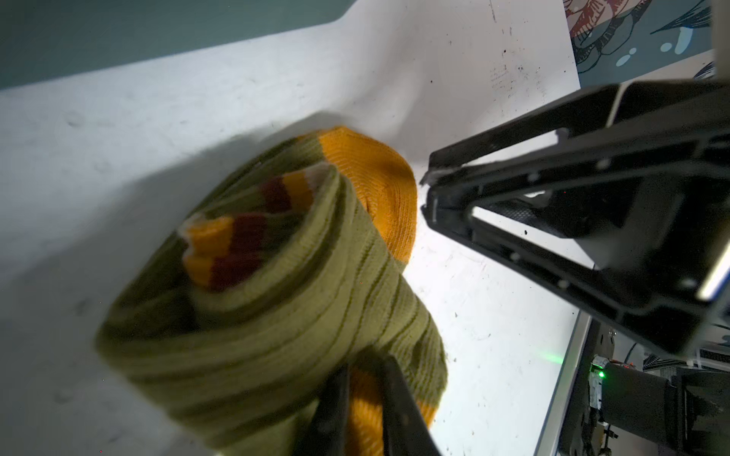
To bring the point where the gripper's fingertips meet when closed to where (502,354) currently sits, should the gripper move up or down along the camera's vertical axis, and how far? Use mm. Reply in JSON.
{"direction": "down", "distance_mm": 48}

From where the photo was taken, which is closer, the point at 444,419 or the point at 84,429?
the point at 84,429

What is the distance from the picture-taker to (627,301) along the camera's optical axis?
0.074 meters

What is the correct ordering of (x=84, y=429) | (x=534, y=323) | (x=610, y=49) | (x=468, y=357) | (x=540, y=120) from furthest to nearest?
1. (x=610, y=49)
2. (x=534, y=323)
3. (x=468, y=357)
4. (x=540, y=120)
5. (x=84, y=429)

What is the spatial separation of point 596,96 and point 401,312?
11.5 cm

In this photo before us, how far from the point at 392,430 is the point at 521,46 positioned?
1.081 feet

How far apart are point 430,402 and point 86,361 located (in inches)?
4.19

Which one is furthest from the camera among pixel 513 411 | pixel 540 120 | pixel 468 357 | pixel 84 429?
pixel 513 411

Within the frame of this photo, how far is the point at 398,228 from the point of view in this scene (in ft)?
0.408

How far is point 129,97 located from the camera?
0.250 feet

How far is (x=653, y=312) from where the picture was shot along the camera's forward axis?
0.072m

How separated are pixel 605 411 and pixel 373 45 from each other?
419 mm

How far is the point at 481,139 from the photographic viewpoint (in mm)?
118

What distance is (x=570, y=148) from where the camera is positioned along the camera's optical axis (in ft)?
0.231

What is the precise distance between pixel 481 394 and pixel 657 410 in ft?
0.751

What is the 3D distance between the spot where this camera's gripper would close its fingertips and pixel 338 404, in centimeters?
2.4

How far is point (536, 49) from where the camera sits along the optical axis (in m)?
0.284

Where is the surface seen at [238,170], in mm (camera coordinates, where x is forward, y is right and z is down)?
(94, -46, -18)

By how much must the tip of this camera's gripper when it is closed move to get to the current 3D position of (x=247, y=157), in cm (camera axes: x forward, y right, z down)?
(0.2, -4.3, -7.4)

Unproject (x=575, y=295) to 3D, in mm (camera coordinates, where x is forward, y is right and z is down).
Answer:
(81, 67, 22)

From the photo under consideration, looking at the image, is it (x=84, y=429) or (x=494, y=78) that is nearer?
(x=84, y=429)

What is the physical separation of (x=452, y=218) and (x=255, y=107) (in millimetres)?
83

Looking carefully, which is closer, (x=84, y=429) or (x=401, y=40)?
(x=84, y=429)

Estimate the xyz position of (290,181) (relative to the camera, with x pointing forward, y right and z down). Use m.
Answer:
(0.082, -0.024, -0.012)

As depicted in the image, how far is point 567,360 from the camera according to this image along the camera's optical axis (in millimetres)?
291

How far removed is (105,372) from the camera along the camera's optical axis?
73 mm

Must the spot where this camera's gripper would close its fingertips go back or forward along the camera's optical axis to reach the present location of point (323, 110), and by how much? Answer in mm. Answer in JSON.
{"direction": "forward", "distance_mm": 22}
